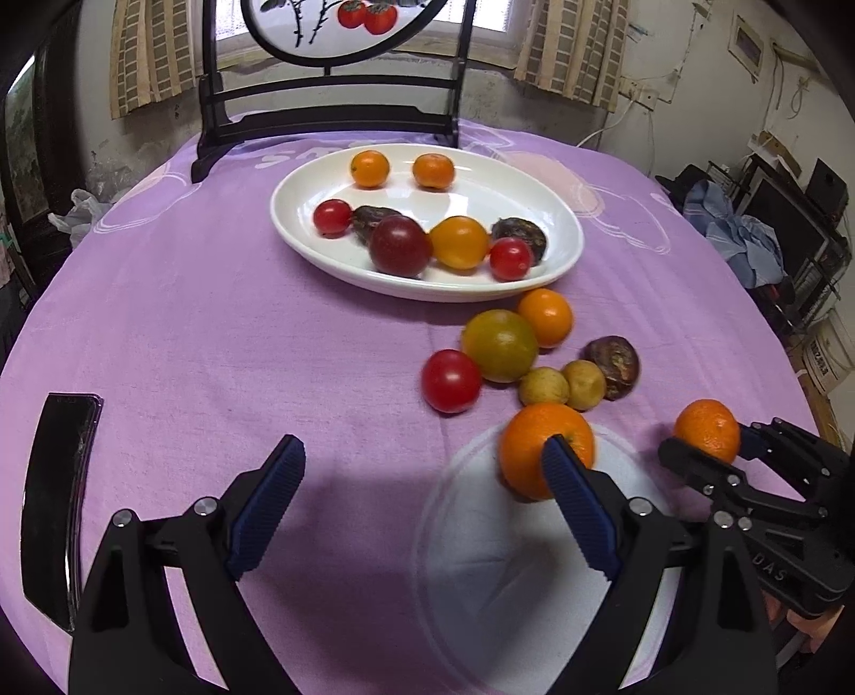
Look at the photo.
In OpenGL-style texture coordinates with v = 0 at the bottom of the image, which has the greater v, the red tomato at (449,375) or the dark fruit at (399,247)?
The dark fruit.

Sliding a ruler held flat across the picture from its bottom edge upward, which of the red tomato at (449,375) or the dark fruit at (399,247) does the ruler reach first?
The red tomato.

